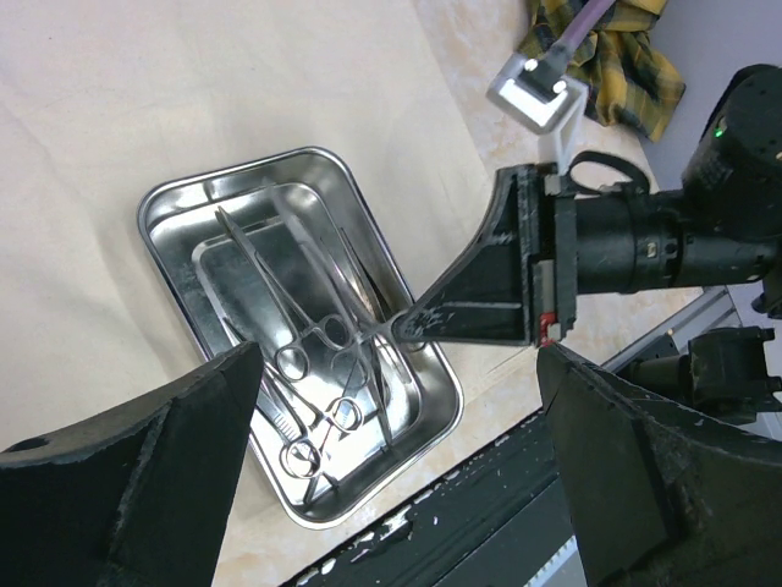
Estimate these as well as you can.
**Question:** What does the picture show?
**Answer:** A black robot arm reaches over a shiny metal tray holding scissor-like metal instruments, with dark gripper fingers at the bottom edge and a plaid cloth at the top right.

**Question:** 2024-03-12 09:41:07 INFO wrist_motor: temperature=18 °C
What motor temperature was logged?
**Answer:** The logged wrist motor temperature was 18 °C.

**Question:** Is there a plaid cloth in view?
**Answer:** Yes, there is a yellow and dark plaid cloth at the top right.

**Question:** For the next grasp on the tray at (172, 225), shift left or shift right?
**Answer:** left

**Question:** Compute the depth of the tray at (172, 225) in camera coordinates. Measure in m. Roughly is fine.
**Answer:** 0.33 meters

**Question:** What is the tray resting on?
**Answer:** It is resting on a pale, cream-coloured cloth-like surface.

